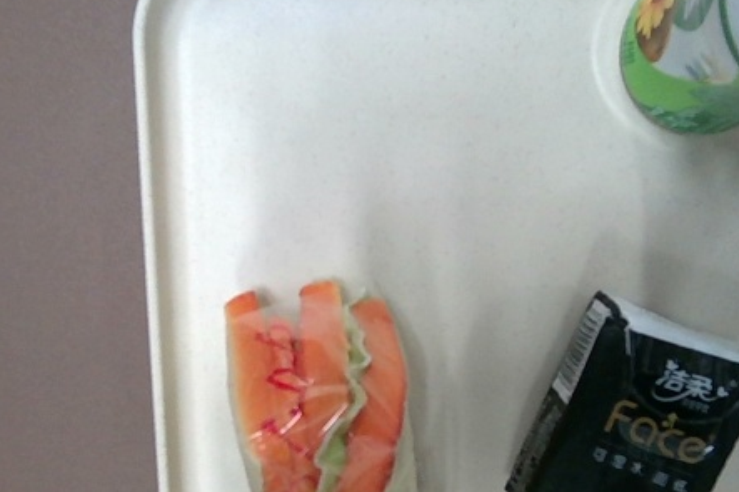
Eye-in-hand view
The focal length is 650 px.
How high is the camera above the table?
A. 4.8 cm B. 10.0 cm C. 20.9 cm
C
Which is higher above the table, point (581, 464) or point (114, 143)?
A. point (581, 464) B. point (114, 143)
A
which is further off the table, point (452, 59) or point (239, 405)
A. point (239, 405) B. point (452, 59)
A
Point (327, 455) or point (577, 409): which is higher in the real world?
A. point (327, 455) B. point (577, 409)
A
